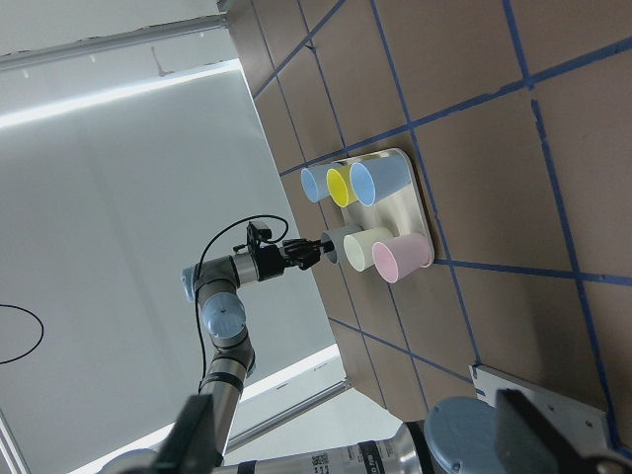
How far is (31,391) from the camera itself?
1884 mm

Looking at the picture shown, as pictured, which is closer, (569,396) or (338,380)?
(569,396)

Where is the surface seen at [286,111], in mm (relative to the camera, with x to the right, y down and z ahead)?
(-79, -319, 1165)

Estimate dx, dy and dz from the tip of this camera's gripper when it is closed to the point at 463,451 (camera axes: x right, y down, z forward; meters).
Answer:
(0.157, 0.192, 0.372)

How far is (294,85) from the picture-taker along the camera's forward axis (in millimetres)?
1066

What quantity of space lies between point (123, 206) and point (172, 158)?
0.990ft

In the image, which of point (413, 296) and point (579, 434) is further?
point (413, 296)

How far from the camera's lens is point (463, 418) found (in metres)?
0.571

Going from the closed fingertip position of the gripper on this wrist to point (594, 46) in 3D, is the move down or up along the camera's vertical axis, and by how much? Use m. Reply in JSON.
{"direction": "up", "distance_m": 0.240}

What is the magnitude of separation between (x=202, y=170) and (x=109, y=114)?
453 mm

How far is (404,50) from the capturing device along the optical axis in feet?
2.251

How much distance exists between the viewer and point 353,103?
0.869 m

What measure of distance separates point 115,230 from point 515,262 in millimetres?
1784

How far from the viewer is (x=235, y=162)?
7.208 feet

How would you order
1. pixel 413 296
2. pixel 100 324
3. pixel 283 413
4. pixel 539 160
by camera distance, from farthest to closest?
pixel 100 324 → pixel 283 413 → pixel 413 296 → pixel 539 160

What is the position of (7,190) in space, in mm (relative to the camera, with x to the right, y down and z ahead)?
(-1244, -188, 1830)

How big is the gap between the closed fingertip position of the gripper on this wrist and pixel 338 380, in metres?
1.416

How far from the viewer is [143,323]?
2050 mm

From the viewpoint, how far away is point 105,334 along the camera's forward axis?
1.988 metres

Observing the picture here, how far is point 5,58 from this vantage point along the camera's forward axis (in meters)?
1.162

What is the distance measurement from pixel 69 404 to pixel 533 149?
2086 millimetres

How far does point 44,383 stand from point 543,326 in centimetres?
198.7

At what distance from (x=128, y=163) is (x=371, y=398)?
1422 mm

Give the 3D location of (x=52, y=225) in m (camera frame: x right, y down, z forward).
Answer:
(-1.098, -0.047, 1.897)

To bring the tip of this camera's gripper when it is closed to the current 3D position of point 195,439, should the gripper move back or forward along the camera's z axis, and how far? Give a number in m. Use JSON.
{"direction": "back", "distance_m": 0.037}

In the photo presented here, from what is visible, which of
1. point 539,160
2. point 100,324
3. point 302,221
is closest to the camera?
point 539,160

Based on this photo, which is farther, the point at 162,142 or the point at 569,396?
the point at 162,142
